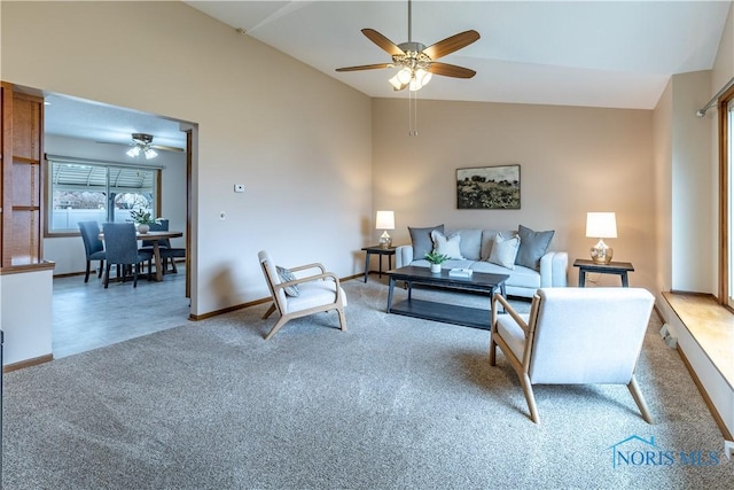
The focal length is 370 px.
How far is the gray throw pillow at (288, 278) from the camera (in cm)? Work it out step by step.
Edge pixels: (282, 267), (293, 297)
True span ≈ 33.8 cm
Span in the image = √((293 − 282)² + (297 − 267)²) = 32 px
Depth = focal length × true span / span in the image = 370 × 33.8 / 32 = 390.8 cm
